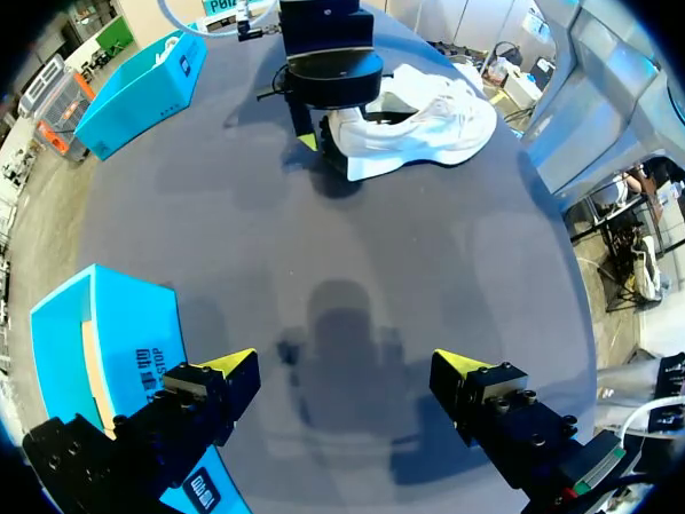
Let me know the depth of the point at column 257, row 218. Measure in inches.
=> approximately 11.7 inches
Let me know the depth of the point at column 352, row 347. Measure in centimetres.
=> approximately 25.5 centimetres
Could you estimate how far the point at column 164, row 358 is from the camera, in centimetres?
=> approximately 20.3 centimetres
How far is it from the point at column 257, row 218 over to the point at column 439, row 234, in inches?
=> approximately 9.3 inches
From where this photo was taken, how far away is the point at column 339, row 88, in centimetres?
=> approximately 16.2 centimetres
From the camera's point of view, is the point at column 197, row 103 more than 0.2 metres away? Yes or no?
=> yes
